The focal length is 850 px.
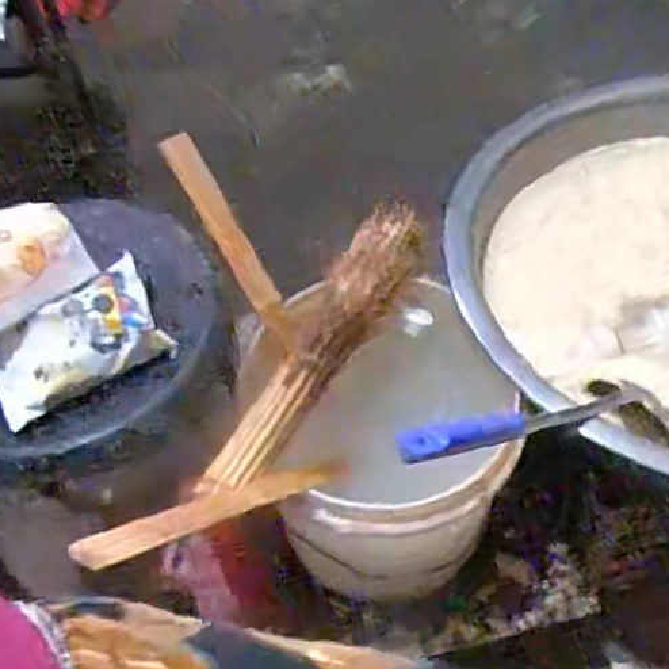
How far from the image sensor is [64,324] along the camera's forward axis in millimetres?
667

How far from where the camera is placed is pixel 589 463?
27.75 inches

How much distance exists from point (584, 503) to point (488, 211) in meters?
0.34

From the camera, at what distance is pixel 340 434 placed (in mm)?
815

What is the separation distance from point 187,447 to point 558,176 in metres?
0.55

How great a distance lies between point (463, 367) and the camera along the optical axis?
0.83 m

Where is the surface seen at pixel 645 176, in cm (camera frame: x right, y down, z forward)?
(34.5, -17.5, 95.6)

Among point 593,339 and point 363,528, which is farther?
point 593,339

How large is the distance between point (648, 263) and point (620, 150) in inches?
6.47

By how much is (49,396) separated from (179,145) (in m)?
0.28

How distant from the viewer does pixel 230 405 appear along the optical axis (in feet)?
2.27

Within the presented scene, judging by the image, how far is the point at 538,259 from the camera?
0.91 metres

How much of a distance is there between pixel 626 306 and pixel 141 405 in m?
0.49

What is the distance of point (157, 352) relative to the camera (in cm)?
67.9

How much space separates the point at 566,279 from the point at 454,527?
31.3 centimetres

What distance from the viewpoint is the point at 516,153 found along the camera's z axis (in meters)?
0.97

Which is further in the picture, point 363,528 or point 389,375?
point 389,375

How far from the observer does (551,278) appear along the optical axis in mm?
892

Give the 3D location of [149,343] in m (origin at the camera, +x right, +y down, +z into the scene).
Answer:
(-0.148, 0.007, 0.674)

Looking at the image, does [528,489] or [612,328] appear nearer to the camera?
[528,489]

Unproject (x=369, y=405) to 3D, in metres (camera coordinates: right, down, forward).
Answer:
(0.033, 0.069, 0.821)
